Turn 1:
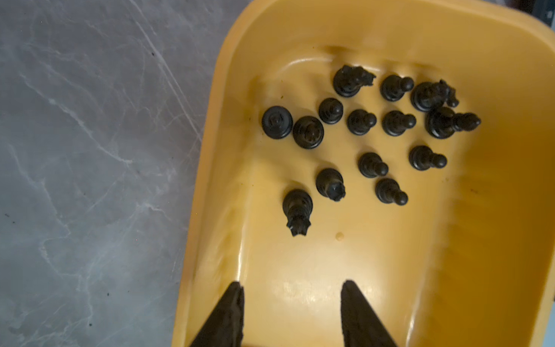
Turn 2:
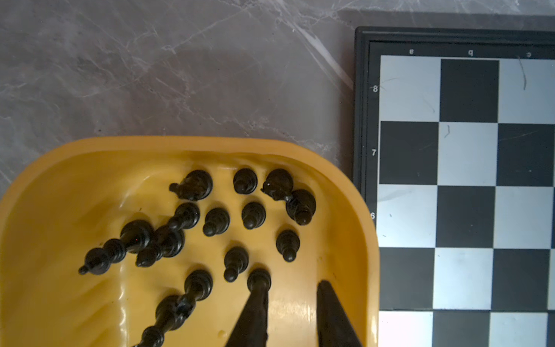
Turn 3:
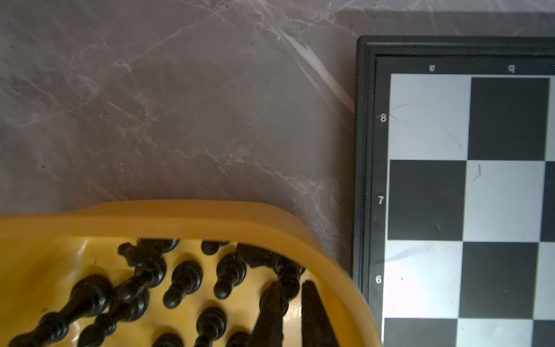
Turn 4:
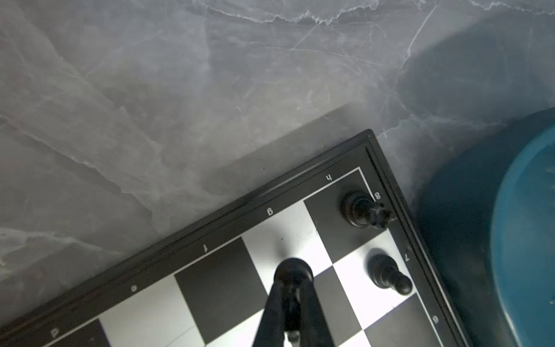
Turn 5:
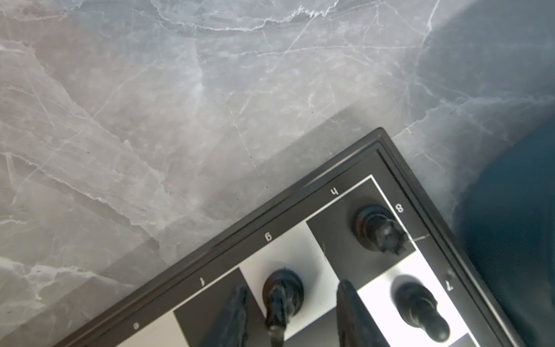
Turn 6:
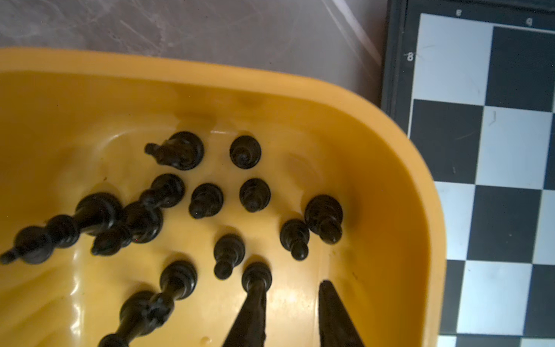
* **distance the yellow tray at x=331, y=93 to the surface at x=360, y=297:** 10 cm
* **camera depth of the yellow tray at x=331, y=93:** 7 cm
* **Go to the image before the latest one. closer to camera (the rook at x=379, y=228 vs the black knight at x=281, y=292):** The rook
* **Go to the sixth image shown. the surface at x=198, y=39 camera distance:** 13 cm
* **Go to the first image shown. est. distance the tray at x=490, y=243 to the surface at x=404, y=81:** 10 cm
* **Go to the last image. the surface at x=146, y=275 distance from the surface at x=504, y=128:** 19 cm
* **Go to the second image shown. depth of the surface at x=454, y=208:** 15 cm
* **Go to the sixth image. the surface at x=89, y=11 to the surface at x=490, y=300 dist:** 24 cm
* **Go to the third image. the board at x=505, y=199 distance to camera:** 11 cm
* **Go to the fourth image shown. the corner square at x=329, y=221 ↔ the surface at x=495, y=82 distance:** 16 cm
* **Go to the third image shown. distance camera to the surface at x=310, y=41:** 13 cm
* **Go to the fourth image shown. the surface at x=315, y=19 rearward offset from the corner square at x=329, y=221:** 2 cm
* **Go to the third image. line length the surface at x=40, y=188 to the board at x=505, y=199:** 24 cm
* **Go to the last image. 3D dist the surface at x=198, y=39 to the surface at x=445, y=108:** 13 cm
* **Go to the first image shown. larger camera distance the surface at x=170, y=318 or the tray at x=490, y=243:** The surface at x=170, y=318
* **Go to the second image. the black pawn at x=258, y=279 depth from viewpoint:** 17 cm
